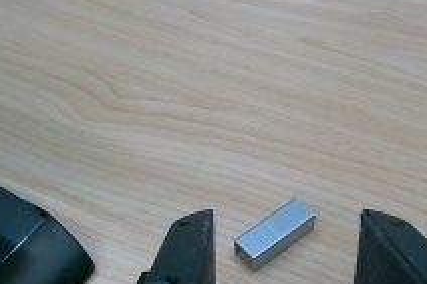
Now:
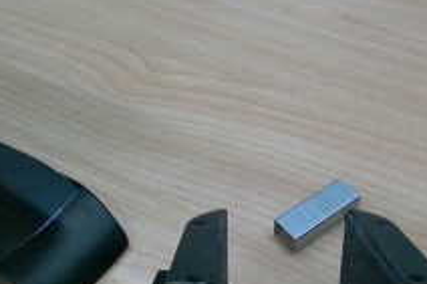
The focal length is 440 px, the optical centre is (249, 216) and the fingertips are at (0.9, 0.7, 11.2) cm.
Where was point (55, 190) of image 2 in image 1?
[21, 218]
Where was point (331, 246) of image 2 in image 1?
[290, 264]
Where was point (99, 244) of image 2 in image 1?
[65, 270]
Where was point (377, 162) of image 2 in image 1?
[333, 180]
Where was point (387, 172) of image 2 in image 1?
[343, 190]
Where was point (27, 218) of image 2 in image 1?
out of view
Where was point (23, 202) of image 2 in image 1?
out of view
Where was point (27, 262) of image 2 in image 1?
out of view
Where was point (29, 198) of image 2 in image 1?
out of view
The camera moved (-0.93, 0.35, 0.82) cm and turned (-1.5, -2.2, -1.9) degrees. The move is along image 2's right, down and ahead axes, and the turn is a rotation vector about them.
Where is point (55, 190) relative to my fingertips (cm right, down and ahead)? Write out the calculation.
Same point in image 1: (21, 218)
Lens distortion: small
Corrected for the turn = (21, 218) rotated by (1.5, 2.2, 1.9) degrees = (42, 199)
Disparity in x = 42 - 55 = -13 px
Pixels from centre = 42 - 249 = -207 px
Depth = (focal length · move right - pixels from centre · move ahead) / disparity = (440 · (-0.93) - (-207) · 0.82) / (-13) = (-409.2 - (-169.74)) / (-13) = -239.46 / (-13) = 18.4 cm
Right of the camera = (x - centre x) · depth / focal length = (55 - 249) · 18.4 / 440 = -8.1 cm
Down from the camera = (y - centre y) · depth / focal length = (190 - 216) · 18.4 / 440 = -1.1 cm
From the fingertips = (right, down, depth) - fingertips = (-8.1, -1.1, 18.4) - (0.9, 0.7, 11.2) = (-9.0, -1.8, 7.2) cm
Between the fingers? no
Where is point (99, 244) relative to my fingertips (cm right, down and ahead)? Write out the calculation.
Same point in image 1: (65, 270)
Lens distortion: small, but the shift is too small to rely on once the turn is undone
Depth ≈ 16.6 cm
Right of the camera = (x - centre x) · depth / focal length = (99 - 249) · 16.6 / 440 = -5.7 cm
Down from the camera = (y - centre y) · depth / focal length = (244 - 216) · 16.6 / 440 = 1.1 cm
From the fingertips = (right, down, depth) - fingertips = (-5.7, 1.1, 16.6) - (0.9, 0.7, 11.2) = (-6.6, 0.4, 5.4) cm
Between the fingers? no
